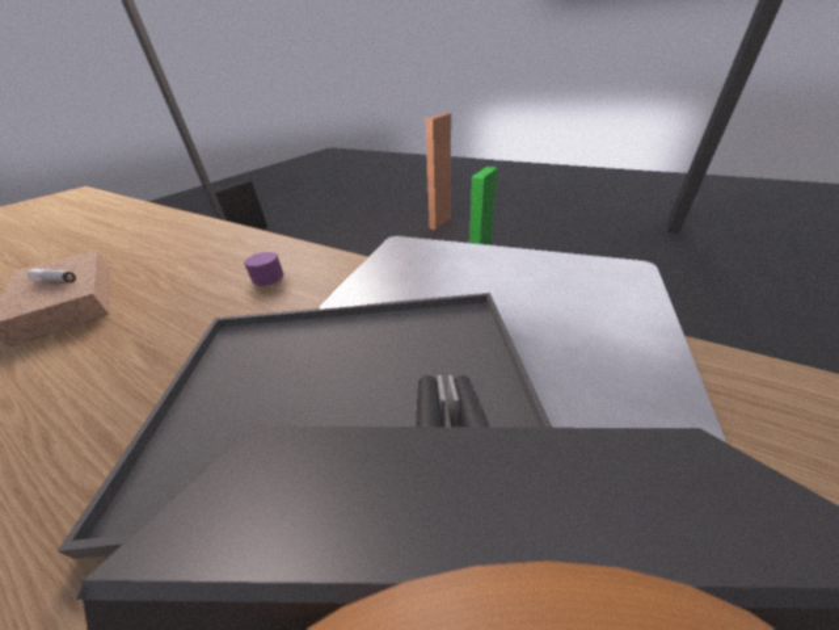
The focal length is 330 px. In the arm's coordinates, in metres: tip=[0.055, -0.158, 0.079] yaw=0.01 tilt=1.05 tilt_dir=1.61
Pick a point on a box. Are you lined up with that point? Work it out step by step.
Box: pixel (53, 299)
Where the gripper would land if lowered straight down: (445, 473)
Offset right in the image ~ -0.406 m
Offset up in the image ~ 0.180 m
Image right, in the arm's axes = (cos(yaw), sin(yaw)) = (cos(0.01), sin(0.01)) = (1.000, 0.010)
Image up, in the arm's axes = (-sin(yaw), cos(yaw)) = (-0.010, 1.000)
Move = offset right * image right + offset up * image up = -0.406 * (1.000, 0.010) + 0.180 * (-0.010, 1.000) = (-0.408, 0.176) m
Goal = tip + move = (0.055, -0.158) + (-0.408, 0.176) = (-0.353, 0.018) m
Length of the move = sqrt((-0.408)**2 + 0.176**2) = 0.444 m
Lined up (within 0.02 m)? 0.444 >= 0.02, so no
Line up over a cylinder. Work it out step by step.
Cylinder: pixel (264, 268)
Where the gripper would land if lowered straight down: (445, 473)
Offset right in the image ~ -0.203 m
Offset up in the image ~ 0.239 m
Image right, in the arm's axes = (cos(yaw), sin(yaw)) = (cos(0.01), sin(0.01)) = (1.000, 0.010)
Image up, in the arm's axes = (-sin(yaw), cos(yaw)) = (-0.010, 1.000)
Move = offset right * image right + offset up * image up = -0.203 * (1.000, 0.010) + 0.239 * (-0.010, 1.000) = (-0.205, 0.237) m
Goal = tip + move = (0.055, -0.158) + (-0.205, 0.237) = (-0.150, 0.079) m
Length of the move = sqrt((-0.205)**2 + 0.237**2) = 0.313 m
Already lined up (within 0.02 m)? 0.313 >= 0.02, so no
